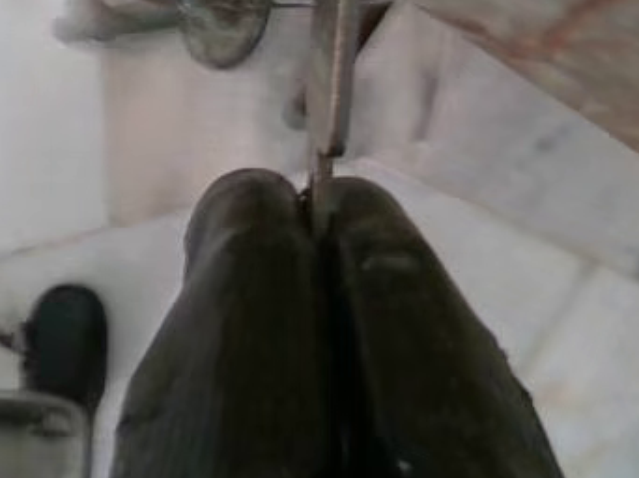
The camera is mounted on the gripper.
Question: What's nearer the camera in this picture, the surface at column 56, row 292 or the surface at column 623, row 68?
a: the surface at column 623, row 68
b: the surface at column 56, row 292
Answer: a

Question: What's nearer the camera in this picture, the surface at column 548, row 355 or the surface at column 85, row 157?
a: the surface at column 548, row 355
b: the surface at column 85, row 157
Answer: b

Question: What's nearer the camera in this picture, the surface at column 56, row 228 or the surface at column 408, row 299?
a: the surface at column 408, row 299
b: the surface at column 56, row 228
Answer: a

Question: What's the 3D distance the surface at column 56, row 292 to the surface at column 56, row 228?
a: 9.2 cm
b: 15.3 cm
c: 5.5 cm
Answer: c

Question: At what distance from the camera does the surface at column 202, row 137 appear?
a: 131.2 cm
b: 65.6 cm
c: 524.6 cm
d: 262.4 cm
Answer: b

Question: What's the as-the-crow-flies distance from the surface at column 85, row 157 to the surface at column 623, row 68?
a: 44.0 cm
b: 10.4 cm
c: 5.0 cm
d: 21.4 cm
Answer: a

